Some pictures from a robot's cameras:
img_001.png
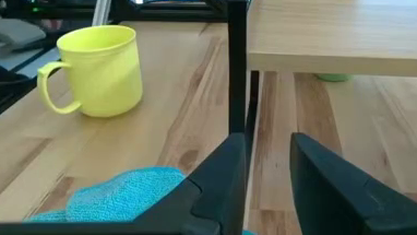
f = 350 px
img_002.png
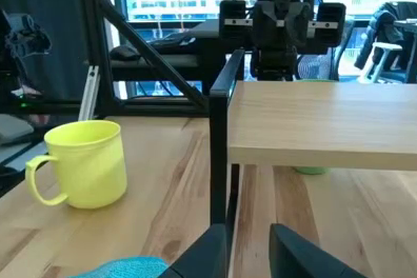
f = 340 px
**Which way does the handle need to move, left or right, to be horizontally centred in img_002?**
Right

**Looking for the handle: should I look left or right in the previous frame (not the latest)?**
Left

